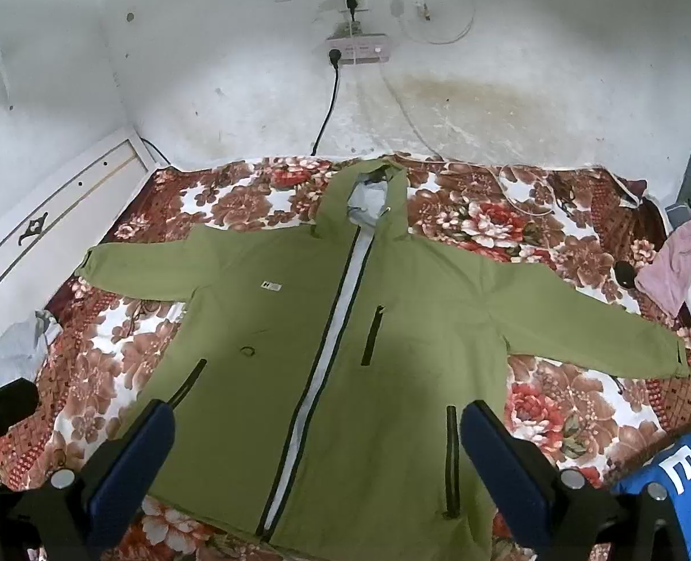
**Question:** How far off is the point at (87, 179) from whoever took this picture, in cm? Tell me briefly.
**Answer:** 101 centimeters.

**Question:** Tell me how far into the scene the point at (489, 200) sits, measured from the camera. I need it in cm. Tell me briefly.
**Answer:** 97 centimeters, roughly.

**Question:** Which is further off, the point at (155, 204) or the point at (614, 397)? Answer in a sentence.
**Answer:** The point at (155, 204) is farther.

